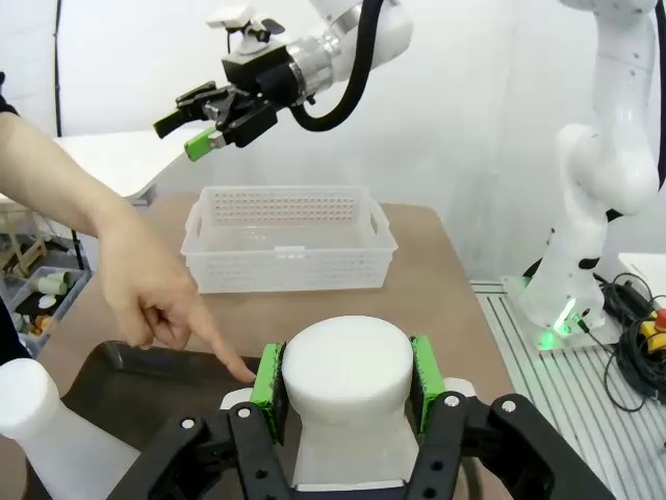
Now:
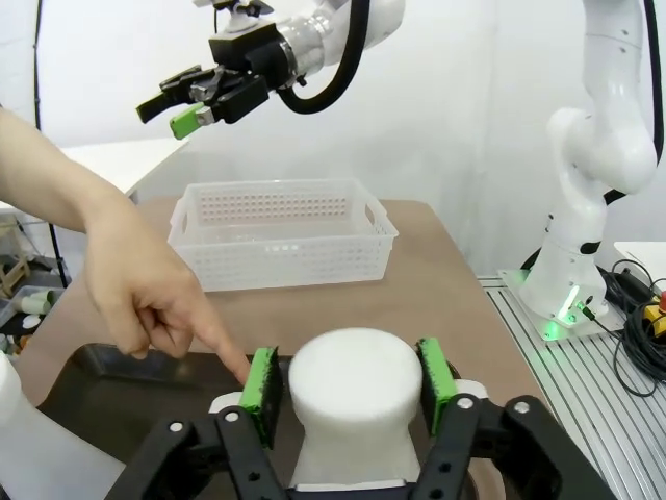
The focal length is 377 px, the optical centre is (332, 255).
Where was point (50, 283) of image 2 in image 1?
[66, 264]
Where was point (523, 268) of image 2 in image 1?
[526, 275]
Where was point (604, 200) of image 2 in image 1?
[605, 217]
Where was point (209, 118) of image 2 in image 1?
[221, 142]
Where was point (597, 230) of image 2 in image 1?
[597, 247]
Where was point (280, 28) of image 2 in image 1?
[290, 49]
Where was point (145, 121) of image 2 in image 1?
[161, 136]
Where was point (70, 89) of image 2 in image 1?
[90, 78]
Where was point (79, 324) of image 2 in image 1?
[99, 319]
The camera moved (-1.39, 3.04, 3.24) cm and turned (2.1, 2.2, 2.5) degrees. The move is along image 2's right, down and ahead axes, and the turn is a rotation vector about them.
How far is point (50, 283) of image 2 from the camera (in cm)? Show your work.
Same point in image 1: (66, 264)
Lens distortion: too large to triangulate
Depth by eye ≈ 165.2 cm
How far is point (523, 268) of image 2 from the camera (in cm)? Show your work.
Same point in image 1: (526, 275)
Lens distortion: too large to triangulate
Depth by eye ≈ 82.3 cm
